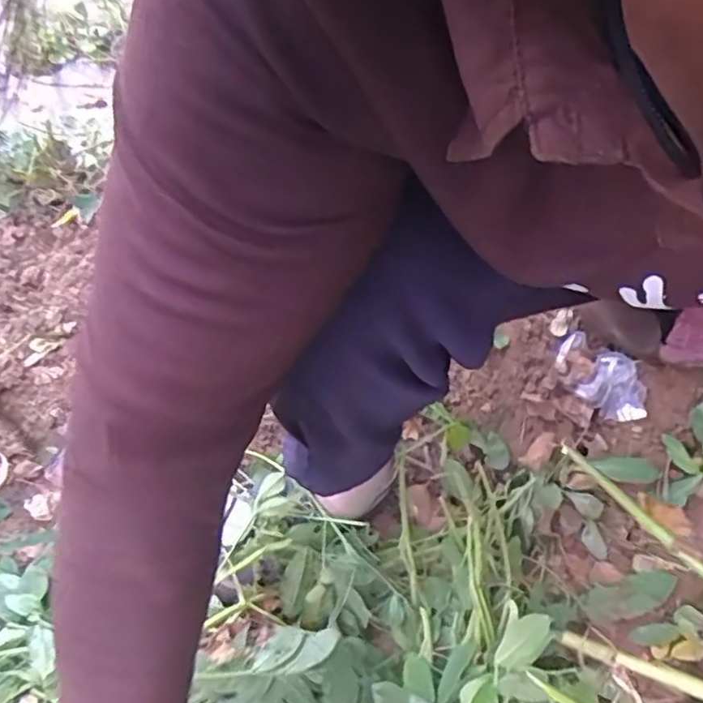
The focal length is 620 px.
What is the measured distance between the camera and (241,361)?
0.281 m

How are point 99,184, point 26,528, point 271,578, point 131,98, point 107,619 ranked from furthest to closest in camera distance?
point 99,184 > point 26,528 > point 271,578 > point 107,619 > point 131,98

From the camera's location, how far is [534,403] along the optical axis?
2.392 feet

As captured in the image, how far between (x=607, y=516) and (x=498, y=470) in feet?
0.398

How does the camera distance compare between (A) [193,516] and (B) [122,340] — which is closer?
(B) [122,340]

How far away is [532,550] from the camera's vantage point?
649 millimetres

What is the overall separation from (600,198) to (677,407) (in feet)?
1.873

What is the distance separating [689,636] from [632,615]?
5.1 cm

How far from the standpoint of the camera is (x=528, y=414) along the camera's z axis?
0.725 m

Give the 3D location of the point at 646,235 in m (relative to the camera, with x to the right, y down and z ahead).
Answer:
(0.120, -0.047, 0.252)

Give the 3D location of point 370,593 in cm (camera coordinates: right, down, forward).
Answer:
(1.8, 23.9, 62.0)

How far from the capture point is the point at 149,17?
0.720 feet

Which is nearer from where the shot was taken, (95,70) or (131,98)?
(131,98)

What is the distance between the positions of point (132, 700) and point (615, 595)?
0.490m

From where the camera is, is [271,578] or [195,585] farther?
[271,578]

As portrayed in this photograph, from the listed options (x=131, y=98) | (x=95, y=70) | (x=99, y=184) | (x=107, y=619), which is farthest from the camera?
(x=95, y=70)

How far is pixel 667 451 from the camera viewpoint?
0.691m

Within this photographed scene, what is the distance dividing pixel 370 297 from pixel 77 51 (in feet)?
3.658

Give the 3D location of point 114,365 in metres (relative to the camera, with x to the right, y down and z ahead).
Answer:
(-0.109, 0.006, 0.287)

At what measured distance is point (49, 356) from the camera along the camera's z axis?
29.52 inches

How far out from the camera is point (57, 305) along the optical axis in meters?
0.775

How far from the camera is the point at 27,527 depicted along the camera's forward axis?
0.680 meters

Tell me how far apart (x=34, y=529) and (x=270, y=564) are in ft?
0.919
